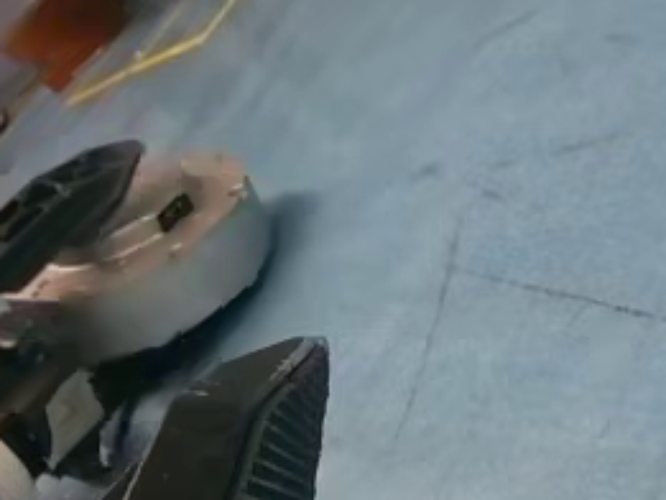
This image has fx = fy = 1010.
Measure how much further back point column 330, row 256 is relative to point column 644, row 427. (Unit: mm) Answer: 173 mm
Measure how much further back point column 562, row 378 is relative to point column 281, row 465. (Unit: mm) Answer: 150 mm
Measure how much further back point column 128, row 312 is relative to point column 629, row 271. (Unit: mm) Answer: 127 mm
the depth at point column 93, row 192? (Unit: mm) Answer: 363 mm
